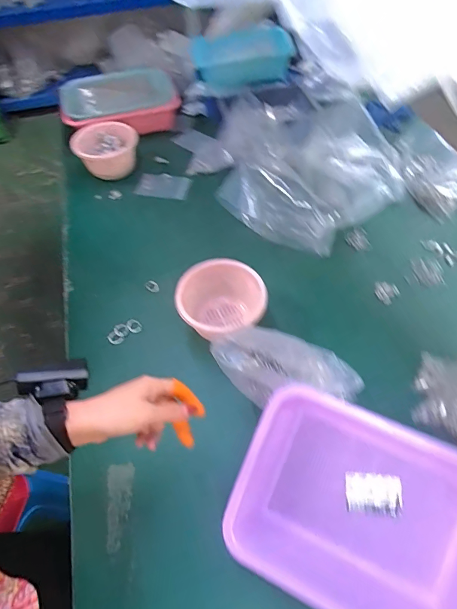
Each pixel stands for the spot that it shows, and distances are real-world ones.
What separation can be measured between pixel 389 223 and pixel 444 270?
14.8 centimetres

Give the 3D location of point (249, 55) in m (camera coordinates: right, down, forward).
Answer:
(0.053, -0.643, 1.004)

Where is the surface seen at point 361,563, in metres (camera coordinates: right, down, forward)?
(0.169, 0.330, 0.495)

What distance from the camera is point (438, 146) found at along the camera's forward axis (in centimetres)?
94.0

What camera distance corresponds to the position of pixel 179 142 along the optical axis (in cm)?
106.9

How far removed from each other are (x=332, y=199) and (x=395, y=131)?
0.399m

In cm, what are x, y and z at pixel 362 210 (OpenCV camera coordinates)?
(29.4, -20.7, 85.5)

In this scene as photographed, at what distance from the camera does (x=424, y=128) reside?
973 mm

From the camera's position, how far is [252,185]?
845 mm

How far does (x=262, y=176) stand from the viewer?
0.833m

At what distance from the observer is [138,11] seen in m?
1.910

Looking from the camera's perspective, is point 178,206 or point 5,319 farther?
point 5,319

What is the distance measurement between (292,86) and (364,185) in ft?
1.364

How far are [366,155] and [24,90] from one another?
87.22 inches

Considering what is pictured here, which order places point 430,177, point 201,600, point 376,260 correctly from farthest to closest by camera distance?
point 430,177
point 376,260
point 201,600

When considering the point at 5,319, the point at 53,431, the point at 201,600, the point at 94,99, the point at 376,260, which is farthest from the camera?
the point at 5,319

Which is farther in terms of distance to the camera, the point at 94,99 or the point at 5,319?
the point at 5,319

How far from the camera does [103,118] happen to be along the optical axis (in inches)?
39.13

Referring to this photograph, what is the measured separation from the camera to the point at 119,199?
94.9 centimetres

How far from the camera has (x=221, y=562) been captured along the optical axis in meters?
0.570

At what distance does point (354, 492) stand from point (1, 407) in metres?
0.442

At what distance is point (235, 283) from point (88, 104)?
69.8 cm

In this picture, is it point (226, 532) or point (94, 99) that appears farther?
point (94, 99)
